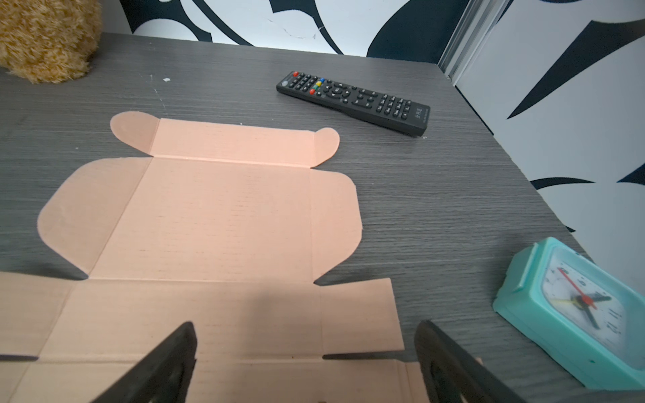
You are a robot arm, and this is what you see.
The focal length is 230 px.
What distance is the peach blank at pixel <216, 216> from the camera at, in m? 0.169 m
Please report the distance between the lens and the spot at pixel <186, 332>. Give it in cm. 8.7 cm
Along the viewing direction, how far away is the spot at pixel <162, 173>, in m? 0.186 m
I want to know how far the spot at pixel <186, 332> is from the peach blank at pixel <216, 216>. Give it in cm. 9.3 cm
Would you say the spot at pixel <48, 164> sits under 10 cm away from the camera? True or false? false
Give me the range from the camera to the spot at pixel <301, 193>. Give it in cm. 18.7 cm
